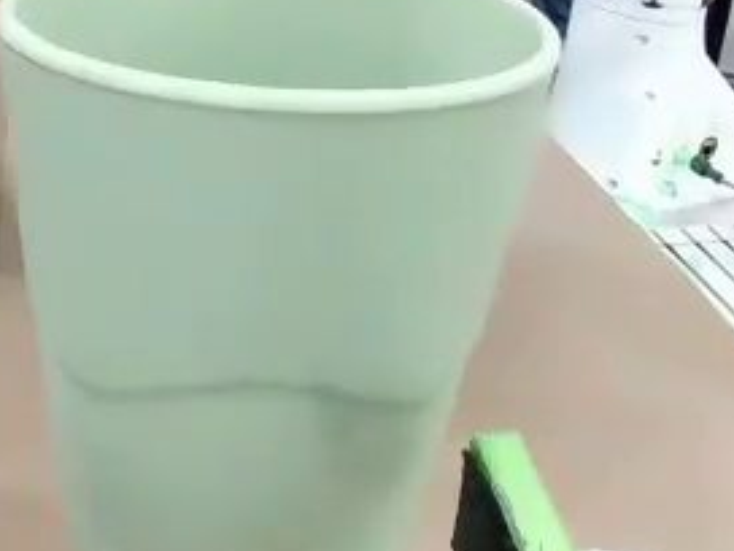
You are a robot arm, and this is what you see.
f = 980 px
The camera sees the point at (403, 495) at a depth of 168 mm.
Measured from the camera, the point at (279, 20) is 186 mm away.
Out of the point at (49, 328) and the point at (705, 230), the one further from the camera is the point at (705, 230).
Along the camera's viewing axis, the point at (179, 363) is 133 mm out.
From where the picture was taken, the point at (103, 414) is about 145 mm away.
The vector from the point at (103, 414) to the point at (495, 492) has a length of 61 mm.
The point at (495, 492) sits 125 mm from the camera.
